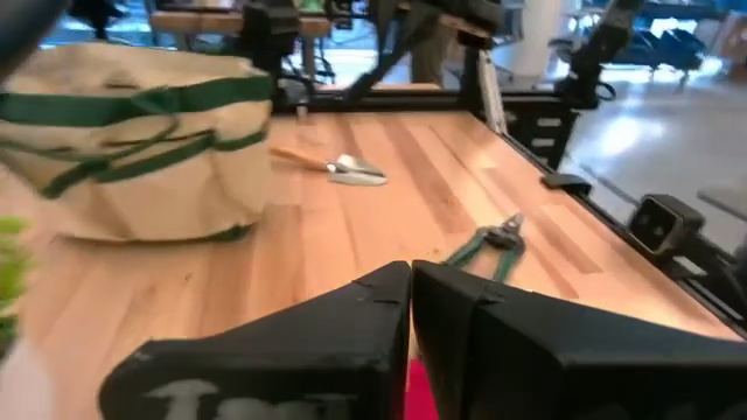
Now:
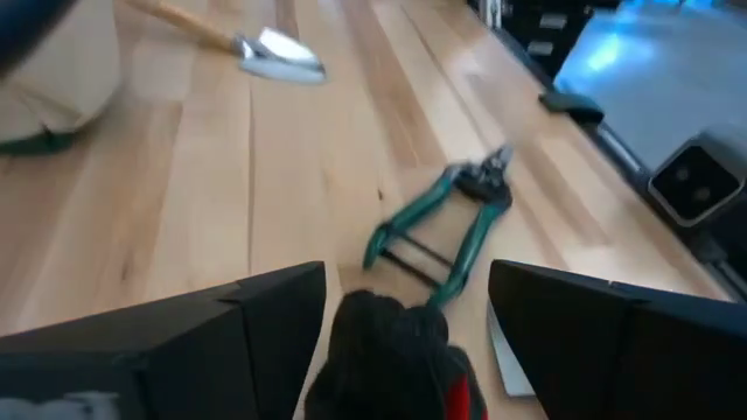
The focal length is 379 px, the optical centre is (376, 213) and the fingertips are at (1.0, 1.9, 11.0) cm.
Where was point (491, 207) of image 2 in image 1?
[512, 252]
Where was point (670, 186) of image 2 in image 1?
[639, 228]
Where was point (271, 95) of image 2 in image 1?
[352, 195]
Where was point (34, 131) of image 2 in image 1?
[231, 225]
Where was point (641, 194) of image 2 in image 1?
[624, 238]
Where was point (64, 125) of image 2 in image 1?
[246, 221]
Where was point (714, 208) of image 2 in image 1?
[669, 238]
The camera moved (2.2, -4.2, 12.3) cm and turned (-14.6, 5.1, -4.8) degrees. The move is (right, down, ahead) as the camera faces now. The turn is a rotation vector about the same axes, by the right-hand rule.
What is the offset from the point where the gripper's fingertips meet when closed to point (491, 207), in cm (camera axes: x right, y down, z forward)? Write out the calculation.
Same point in image 1: (512, 252)
Lens distortion: small
Corrected for the turn = (512, 252) rotated by (14.6, -5.1, 4.8) degrees = (476, 165)
Shift in y = 165 − 207 = -42 px
Pixels from centre = 165 − 213 = -48 px
Depth = (focal length × move down − pixels from centre × move ahead) ÷ shift = (379 × (-4.2) − (-48) × 12.3) ÷ (-42) = (-1591.8 − (-590.4)) ÷ (-42) = -1001.4 ÷ (-42) = 23.8 cm
Right of the camera = (x − centre x) × depth ÷ focal length = (491 − 376) × 23.8 ÷ 379 = 7.2 cm
Down from the camera = (y − centre y) × depth ÷ focal length = (207 − 213) × 23.8 ÷ 379 = -0.4 cm
Offset = (right, down, depth) − fingertips = (7.2, -0.4, 23.8) − (1.0, 1.9, 11.0) = (6.2, -2.3, 12.8) cm
Between the fingers? no
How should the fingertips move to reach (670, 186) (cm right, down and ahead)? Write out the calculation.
Same point in image 1: (639, 228)
Lens distortion: small
Corrected for the turn = (639, 228) rotated by (14.6, -5.1, 4.8) degrees = (597, 152)
Shift in x = 597 − 670 = -73 px
Pixels from centre = 597 − 376 = 221 px
Depth = (focal length × move right − pixels from centre × move ahead) ÷ shift = (379 × 2.2 − 221 × 12.3) ÷ (-73) = (833.8 − 2718.3) ÷ (-73) = -1884.5 ÷ (-73) = 25.8 cm
Right of the camera ≈ 20.3 cm
Down from the camera ≈ -1.9 cm
Offset = (right, down, depth) − fingertips = (20.3, -1.9, 25.8) − (1.0, 1.9, 11.0) = (19.3, -3.8, 14.8) cm
Between the fingers? no
